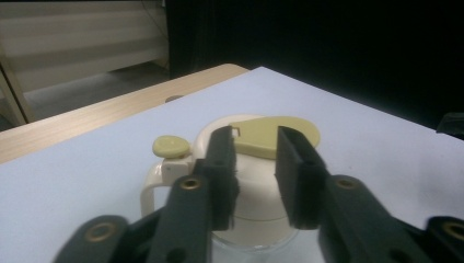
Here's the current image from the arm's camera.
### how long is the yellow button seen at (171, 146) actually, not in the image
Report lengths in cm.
2.1 centimeters

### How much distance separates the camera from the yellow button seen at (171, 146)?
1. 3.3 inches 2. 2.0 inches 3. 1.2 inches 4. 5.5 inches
4. 5.5 inches

